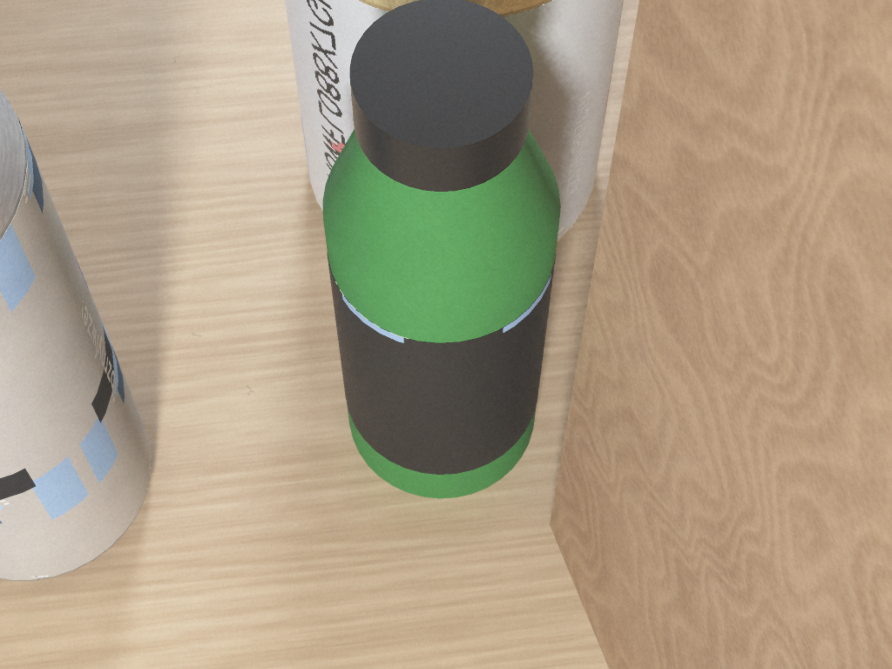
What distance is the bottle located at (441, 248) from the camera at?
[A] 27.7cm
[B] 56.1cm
[A] 27.7cm
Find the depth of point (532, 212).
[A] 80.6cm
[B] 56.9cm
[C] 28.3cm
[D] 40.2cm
[C] 28.3cm
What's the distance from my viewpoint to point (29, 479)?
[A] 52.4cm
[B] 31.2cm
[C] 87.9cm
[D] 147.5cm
[B] 31.2cm
